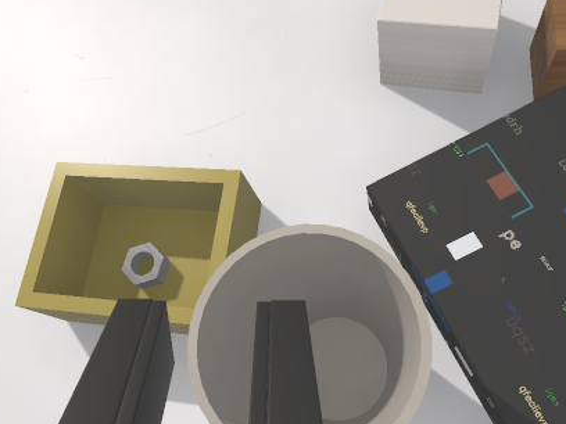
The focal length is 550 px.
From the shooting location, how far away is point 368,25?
1.019 feet

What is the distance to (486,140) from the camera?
0.789 feet

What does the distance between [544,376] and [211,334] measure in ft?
0.410

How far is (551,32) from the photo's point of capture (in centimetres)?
24.4

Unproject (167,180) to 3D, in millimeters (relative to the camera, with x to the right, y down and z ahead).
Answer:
(-53, -14, 252)

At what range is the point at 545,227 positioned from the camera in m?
0.223

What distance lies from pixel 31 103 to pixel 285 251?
0.759 feet

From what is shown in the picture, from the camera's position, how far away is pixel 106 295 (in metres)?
0.280

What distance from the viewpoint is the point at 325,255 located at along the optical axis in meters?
0.188

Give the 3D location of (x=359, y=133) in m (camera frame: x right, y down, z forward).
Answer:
(0.040, -0.041, 0.288)

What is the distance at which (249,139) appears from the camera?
11.79 inches

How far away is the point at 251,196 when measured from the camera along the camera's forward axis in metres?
0.266

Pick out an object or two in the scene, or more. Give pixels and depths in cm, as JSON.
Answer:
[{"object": "nut", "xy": [136, 261], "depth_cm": 27.8}, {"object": "tray", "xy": [126, 219], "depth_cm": 29.3}, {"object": "cube", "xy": [440, 24], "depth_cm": 24.1}, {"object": "cup", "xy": [346, 329], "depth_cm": 25.1}]

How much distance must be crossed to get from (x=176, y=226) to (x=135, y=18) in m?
0.146

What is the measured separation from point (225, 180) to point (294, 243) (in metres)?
0.077
